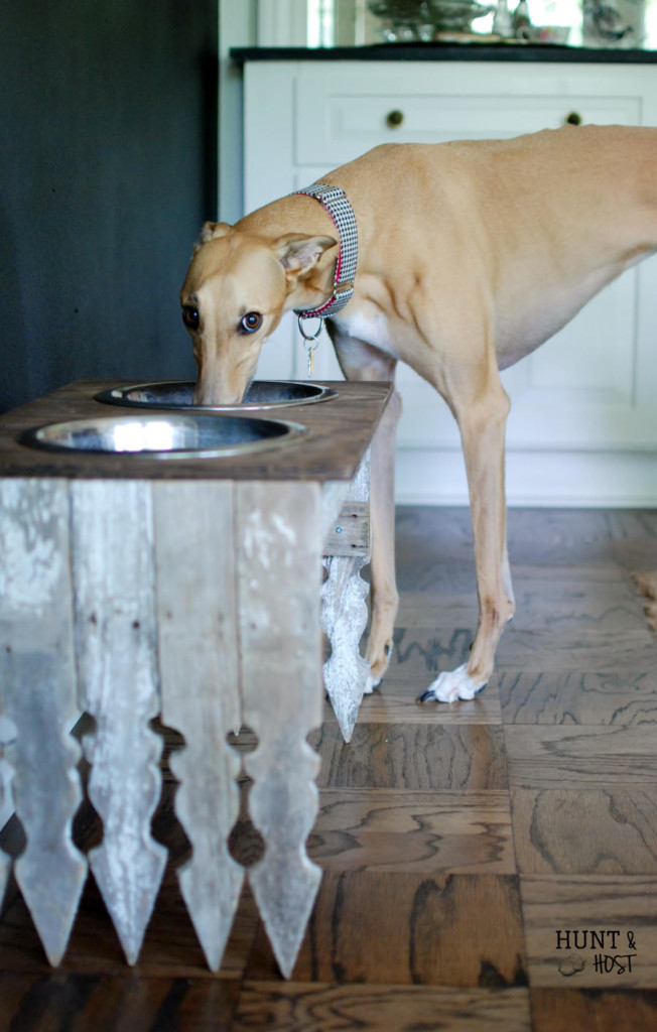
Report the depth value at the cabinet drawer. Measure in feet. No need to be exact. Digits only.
10

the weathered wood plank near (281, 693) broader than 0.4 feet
no

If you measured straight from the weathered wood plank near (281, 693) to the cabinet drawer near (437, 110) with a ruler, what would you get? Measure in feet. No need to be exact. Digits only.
6

